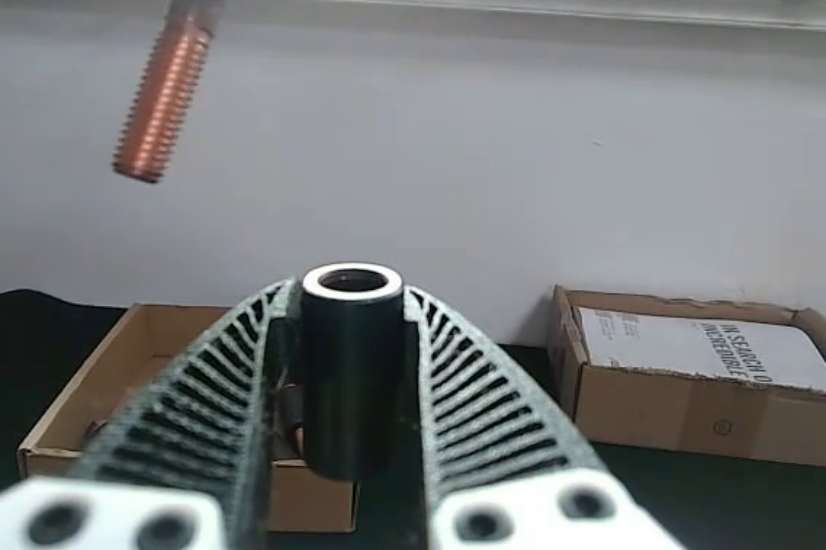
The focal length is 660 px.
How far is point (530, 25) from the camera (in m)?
0.43
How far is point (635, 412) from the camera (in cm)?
38.1
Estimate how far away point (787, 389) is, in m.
0.36
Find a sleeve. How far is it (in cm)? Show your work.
Location: (350, 378)
Endpoints: (347, 481), (352, 263)
Apparent size = √((352 − 347)² + (481 − 263)²) = 218 px
True size ≈ 4.2 cm
Distance = focal length × true size / apparent size = 660 × 4.2 / 218 = 12.7 cm
